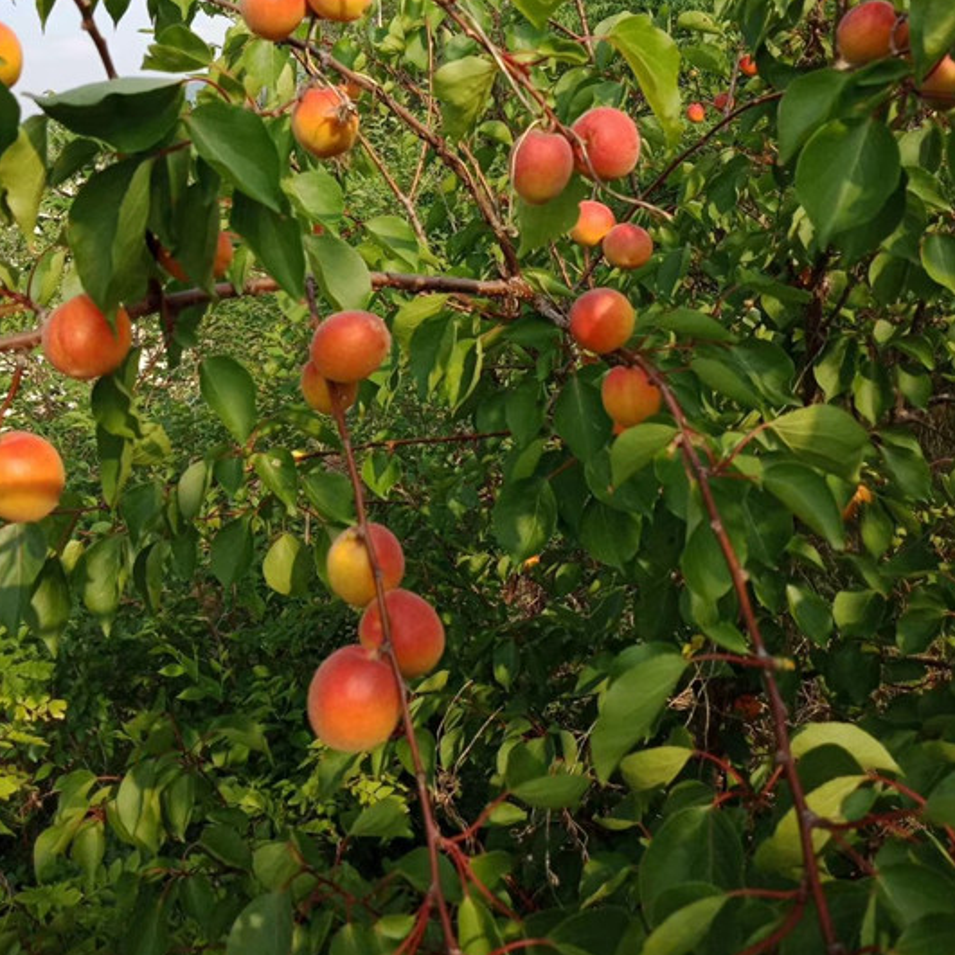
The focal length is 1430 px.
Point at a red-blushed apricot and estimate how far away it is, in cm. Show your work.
Location: (353, 700)
Endpoints: (348, 752), (358, 644)
Apparent span = √((358 - 348)² + (752 - 644)²) = 108 px
Real span ≈ 3.9 cm
Depth = focal length × real span / apparent span = 1430 × 3.9 / 108 = 51.6 cm
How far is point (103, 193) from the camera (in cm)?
49.8
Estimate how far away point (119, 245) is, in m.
0.488
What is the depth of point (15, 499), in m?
0.569
